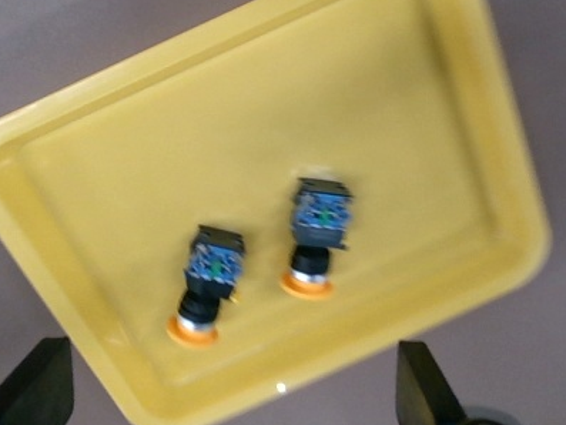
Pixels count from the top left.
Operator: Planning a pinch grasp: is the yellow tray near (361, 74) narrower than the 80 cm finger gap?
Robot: yes
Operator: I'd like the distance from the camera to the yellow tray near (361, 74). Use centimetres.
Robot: It's roughly 37.0 cm from the lens.
